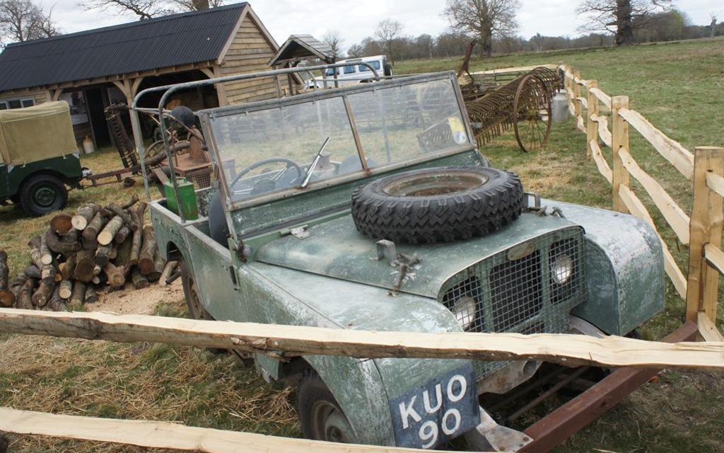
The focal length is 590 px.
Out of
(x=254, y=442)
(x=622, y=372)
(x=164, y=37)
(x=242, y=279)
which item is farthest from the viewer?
(x=164, y=37)

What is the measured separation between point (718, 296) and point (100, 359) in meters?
4.94

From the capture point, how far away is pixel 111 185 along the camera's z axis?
13.7 meters

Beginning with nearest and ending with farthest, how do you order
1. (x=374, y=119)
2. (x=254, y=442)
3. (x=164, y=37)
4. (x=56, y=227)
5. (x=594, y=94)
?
(x=254, y=442)
(x=374, y=119)
(x=56, y=227)
(x=594, y=94)
(x=164, y=37)

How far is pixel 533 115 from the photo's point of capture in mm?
11508

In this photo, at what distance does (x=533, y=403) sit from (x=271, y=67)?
18.9 meters

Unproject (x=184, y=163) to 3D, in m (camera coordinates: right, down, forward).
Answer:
(-3.11, -1.10, 10.34)

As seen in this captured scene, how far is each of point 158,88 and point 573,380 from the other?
3.42 meters

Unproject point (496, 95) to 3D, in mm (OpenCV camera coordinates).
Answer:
(2621, -2538, 11469)

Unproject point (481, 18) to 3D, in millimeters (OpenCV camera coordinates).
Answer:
(7466, -13049, 36938)

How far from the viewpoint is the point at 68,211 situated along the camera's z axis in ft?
37.2

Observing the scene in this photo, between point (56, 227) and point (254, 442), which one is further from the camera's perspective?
point (56, 227)

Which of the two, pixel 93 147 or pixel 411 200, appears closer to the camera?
pixel 411 200

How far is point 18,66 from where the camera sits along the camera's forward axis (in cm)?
2138

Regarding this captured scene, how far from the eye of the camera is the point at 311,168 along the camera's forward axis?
3680mm

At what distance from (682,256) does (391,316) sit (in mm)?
3914

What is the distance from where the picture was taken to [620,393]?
104 inches

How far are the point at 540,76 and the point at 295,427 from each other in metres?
9.63

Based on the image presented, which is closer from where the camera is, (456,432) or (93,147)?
(456,432)

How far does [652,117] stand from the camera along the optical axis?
12141 millimetres

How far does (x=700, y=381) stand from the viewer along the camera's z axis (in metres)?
3.53

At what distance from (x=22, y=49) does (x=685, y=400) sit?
2571cm

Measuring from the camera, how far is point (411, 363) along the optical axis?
2230mm
